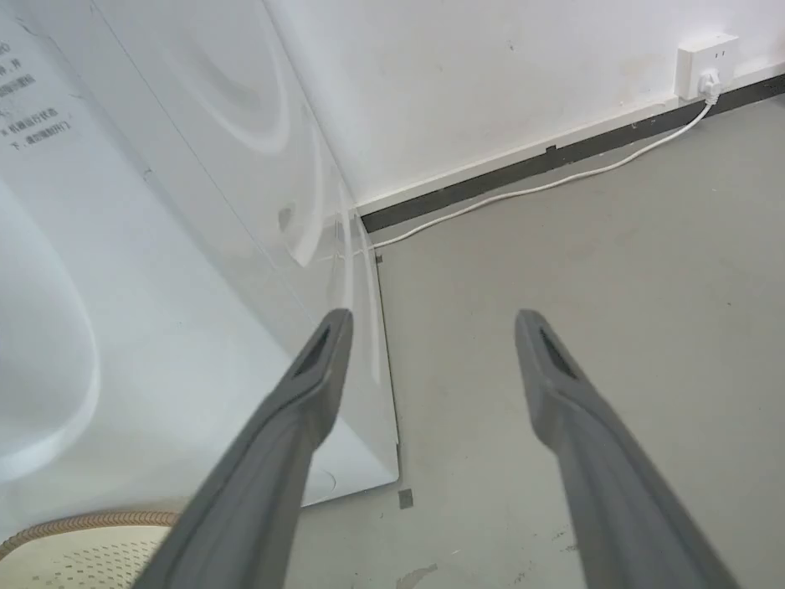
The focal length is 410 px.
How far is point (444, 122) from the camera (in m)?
0.735
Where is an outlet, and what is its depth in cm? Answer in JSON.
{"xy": [705, 55], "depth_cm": 69.6}
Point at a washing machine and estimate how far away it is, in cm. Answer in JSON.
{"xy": [128, 240], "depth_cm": 21.0}
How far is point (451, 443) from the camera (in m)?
0.506
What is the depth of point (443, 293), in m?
0.687
